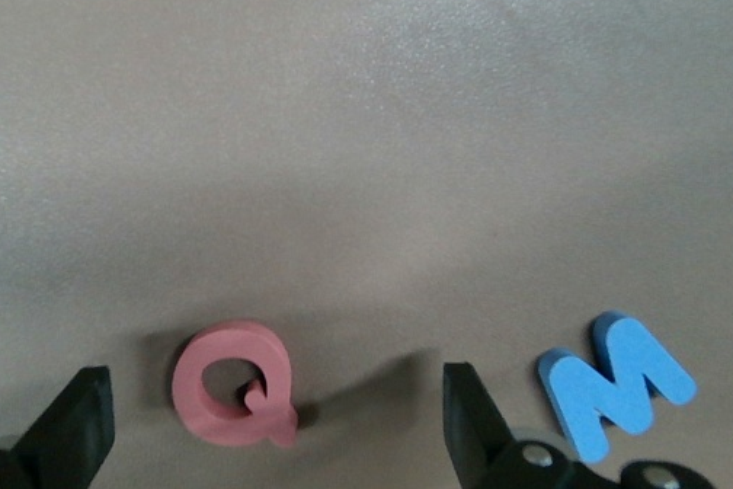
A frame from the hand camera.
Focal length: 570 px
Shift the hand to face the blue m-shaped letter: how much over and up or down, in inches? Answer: 3.9 in to the right, 0.3 in up.
